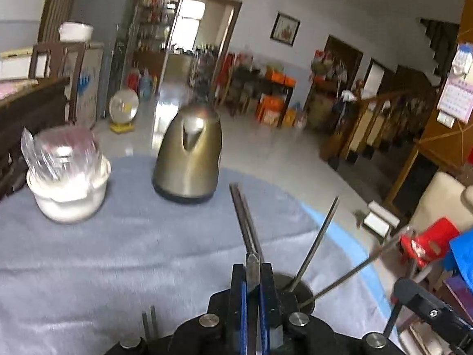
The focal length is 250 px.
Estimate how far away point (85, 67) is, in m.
1.461
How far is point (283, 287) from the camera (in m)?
0.319
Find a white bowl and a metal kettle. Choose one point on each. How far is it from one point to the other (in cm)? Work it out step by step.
White bowl: pixel (69, 31), depth ≈ 125.2 cm
Metal kettle: pixel (185, 173), depth ≈ 50.8 cm
Difference across the image ≈ 185.8 cm
Depth difference = 125.2 − 50.8 = 74.4 cm
Distance = √(difference across the image² + depth difference²) = √(185.8² + 74.4²) = 200.1 cm
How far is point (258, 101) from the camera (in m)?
4.060
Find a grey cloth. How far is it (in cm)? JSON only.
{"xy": [56, 293], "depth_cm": 27.0}
